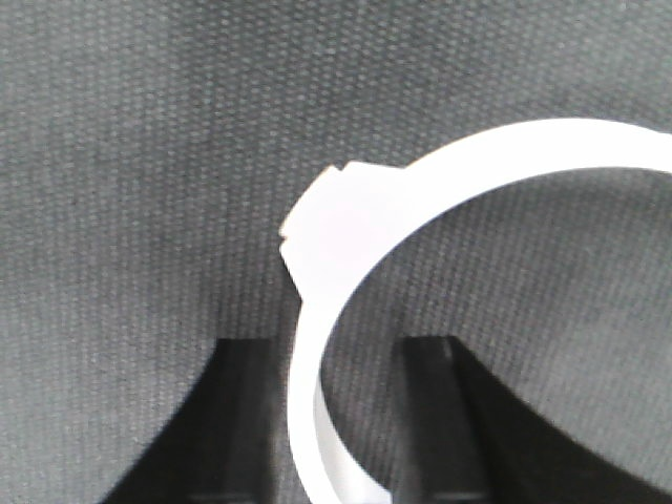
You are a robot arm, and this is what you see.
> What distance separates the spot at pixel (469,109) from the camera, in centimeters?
11.3
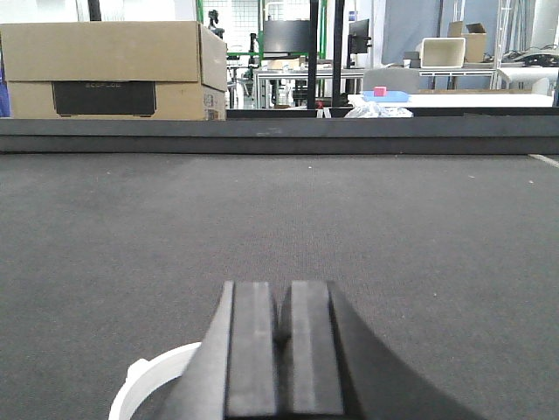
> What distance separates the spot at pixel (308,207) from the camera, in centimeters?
66.1
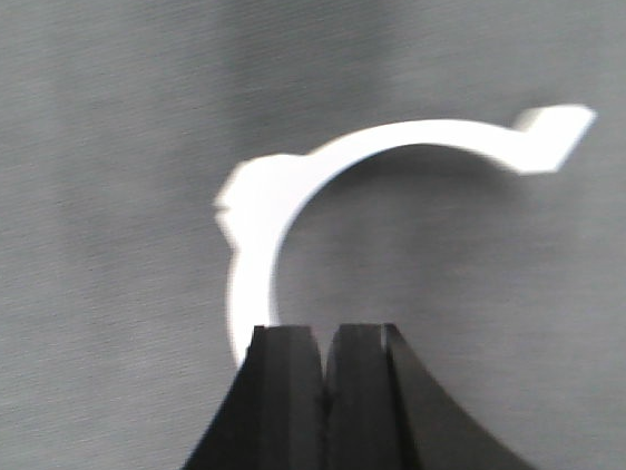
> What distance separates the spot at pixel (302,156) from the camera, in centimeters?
18.5
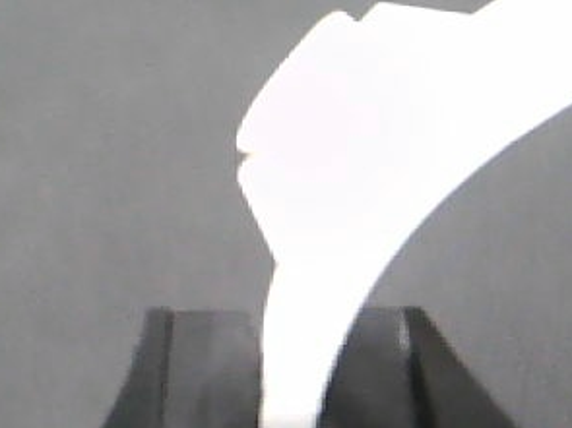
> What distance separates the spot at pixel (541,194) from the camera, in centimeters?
47.0
